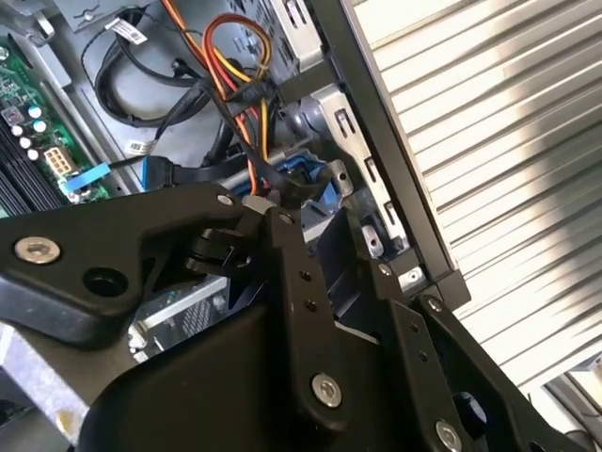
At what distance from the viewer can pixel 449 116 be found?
0.36m

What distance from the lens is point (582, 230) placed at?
41.1 cm

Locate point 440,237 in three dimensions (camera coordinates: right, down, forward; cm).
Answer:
(6.6, 0.6, 17.6)

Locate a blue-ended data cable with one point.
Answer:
(89, 178)

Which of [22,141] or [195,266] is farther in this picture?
[22,141]

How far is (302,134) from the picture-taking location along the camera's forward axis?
237mm

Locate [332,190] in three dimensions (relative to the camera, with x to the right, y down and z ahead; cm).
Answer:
(1.5, -1.6, 17.4)

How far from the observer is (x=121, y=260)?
72 millimetres

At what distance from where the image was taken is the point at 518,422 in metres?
0.08

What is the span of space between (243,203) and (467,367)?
7.7cm

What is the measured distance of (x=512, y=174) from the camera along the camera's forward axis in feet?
1.24

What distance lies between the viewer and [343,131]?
0.16m

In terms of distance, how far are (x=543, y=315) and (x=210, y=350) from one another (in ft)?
1.55

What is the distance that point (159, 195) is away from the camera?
0.316ft

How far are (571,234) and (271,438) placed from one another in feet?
1.52

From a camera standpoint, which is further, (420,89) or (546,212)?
(546,212)

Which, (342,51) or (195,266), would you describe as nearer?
(195,266)

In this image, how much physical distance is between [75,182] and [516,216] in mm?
411
